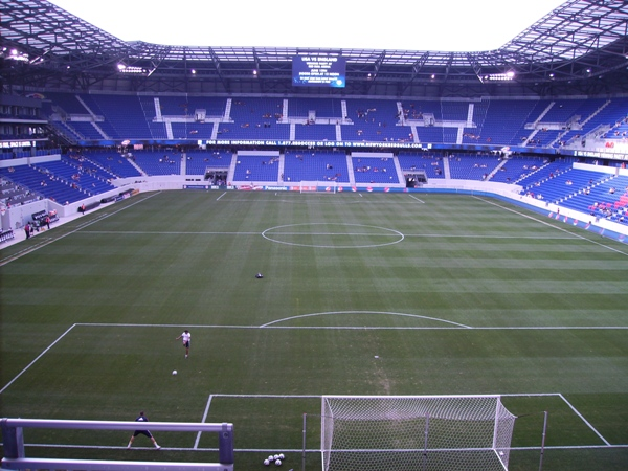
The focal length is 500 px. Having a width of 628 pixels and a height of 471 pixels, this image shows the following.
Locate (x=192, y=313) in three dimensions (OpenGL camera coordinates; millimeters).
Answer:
(-5569, -3561, -22734)

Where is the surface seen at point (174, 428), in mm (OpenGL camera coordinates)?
(-977, -1350, -3480)

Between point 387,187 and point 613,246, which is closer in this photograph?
point 613,246

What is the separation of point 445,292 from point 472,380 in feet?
30.9

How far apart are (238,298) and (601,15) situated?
132ft

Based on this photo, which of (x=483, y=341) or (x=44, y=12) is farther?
(x=44, y=12)

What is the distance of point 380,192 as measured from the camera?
2672 inches

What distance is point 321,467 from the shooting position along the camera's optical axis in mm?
12766

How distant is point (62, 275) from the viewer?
90.5 ft

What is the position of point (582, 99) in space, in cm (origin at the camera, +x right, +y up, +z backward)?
(3869, 1954, -7175)

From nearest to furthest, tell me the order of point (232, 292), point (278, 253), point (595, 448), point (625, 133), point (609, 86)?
1. point (595, 448)
2. point (232, 292)
3. point (278, 253)
4. point (625, 133)
5. point (609, 86)

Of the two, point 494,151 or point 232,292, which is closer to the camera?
point 232,292

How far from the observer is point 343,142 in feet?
245

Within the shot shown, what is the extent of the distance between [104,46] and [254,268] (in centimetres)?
4075

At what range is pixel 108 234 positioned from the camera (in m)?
38.2

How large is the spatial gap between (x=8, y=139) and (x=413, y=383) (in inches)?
1934

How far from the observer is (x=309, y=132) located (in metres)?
76.6

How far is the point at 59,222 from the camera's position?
140ft

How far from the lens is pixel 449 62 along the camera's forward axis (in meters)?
71.2

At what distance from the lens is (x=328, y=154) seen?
7681cm

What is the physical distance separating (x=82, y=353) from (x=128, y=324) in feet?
9.12

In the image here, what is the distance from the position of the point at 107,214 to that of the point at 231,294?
27.2 m

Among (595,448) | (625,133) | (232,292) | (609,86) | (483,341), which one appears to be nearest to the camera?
(595,448)
